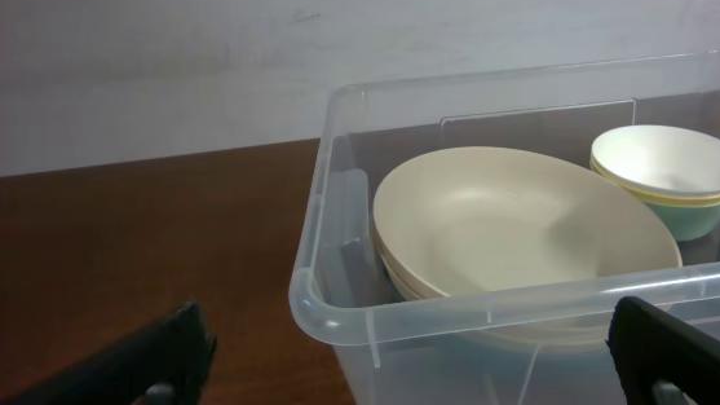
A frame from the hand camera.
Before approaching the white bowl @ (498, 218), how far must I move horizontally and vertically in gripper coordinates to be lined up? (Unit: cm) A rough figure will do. 7 to the right; 12 down
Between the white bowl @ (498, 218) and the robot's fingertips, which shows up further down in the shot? the robot's fingertips
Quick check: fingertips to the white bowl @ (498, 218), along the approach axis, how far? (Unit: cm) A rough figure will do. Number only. 24
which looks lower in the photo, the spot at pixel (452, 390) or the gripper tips the spot at pixel (452, 390)
